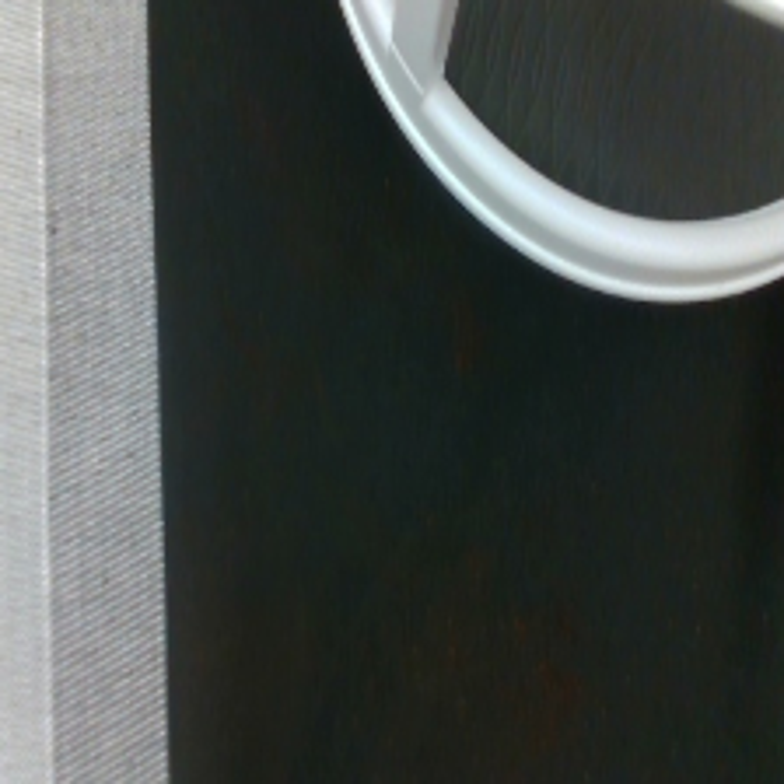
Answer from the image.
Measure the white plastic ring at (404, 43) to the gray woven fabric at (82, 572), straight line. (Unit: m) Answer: 0.181
